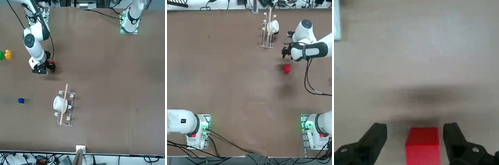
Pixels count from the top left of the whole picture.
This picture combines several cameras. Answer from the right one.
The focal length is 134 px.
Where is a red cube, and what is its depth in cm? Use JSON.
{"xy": [422, 148], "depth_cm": 17.5}
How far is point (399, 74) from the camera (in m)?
0.222
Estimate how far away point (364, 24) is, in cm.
21.6
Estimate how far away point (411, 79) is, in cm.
22.2
